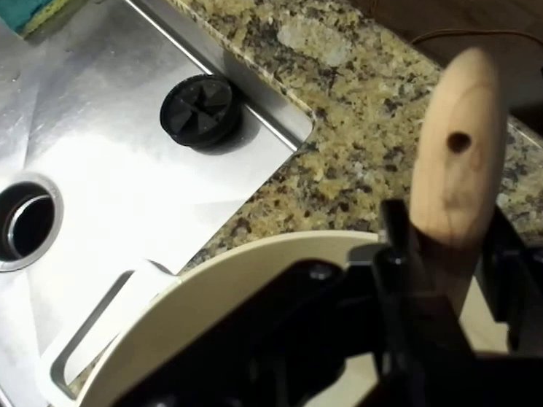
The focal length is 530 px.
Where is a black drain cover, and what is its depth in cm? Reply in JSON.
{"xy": [199, 116], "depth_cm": 55.8}
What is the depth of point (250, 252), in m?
0.253
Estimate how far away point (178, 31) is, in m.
0.586
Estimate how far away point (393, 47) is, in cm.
39.6
